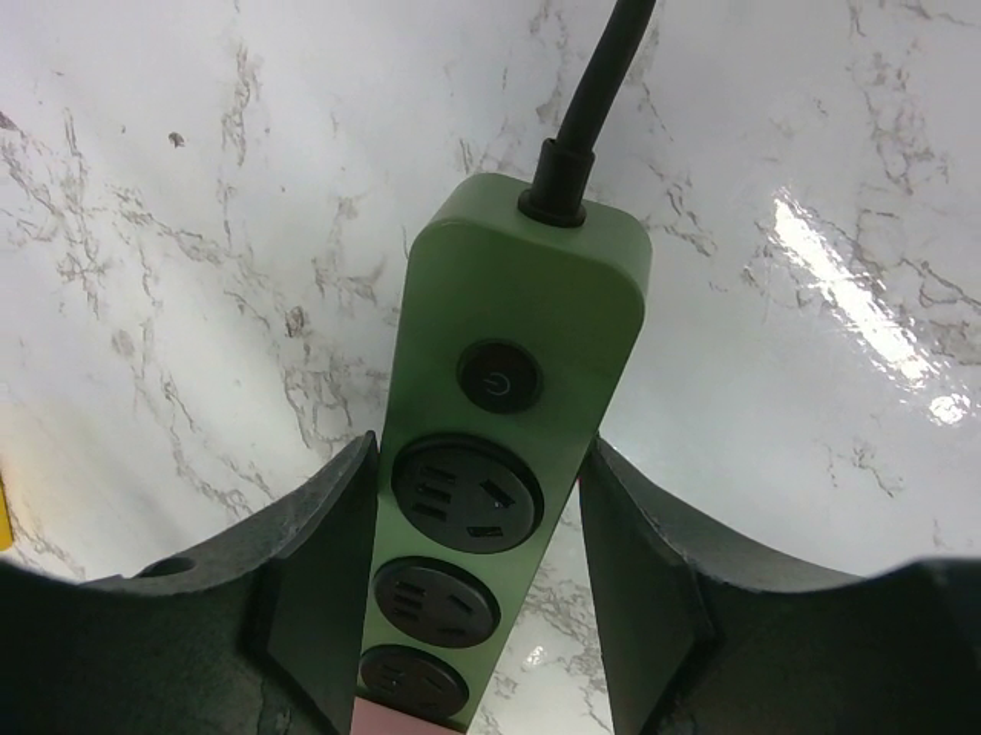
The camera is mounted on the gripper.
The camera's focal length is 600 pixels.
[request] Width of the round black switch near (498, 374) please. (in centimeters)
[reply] 1.6 cm.
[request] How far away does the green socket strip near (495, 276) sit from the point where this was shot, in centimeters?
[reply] 10.7 cm.
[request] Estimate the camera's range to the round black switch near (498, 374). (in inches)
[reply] 4.6 in.
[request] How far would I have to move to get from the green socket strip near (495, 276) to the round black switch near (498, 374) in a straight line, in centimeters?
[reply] 2.0 cm.
